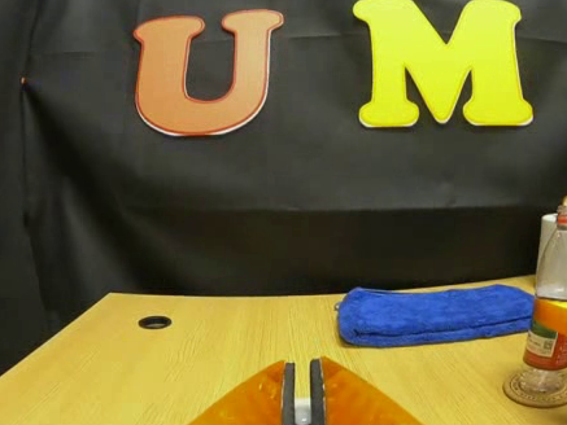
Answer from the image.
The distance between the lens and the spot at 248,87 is 29.3 in.
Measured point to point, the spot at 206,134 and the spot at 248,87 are 5.0 in apart.
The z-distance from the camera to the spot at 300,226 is 29.7 in.
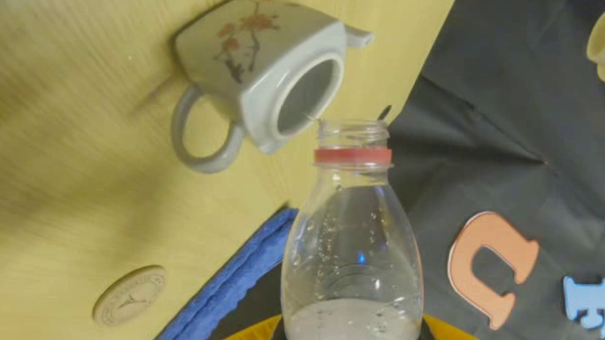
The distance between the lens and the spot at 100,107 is 5.7 in.
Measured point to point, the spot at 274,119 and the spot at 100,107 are 4.0 in apart.
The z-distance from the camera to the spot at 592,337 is 24.1 in.
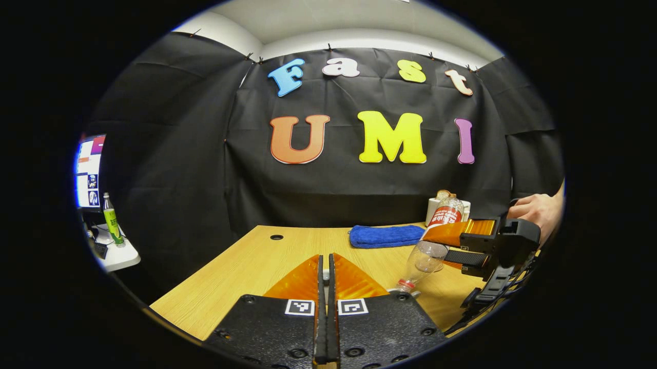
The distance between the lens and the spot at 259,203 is 31.5 in.
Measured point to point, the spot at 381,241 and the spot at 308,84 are 38.1 in apart.
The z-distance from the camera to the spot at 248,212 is 31.8 in.
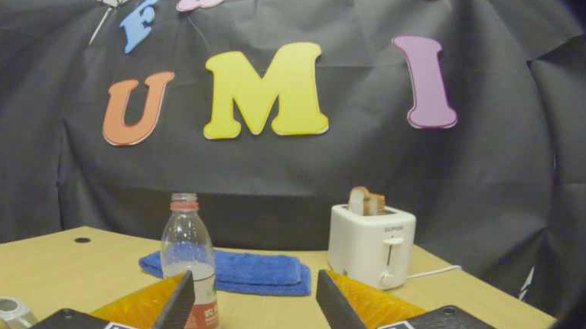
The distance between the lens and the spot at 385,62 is 24.6 in.
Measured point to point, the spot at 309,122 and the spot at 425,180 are 14.6 in apart.
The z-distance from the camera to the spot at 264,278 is 17.3 in.
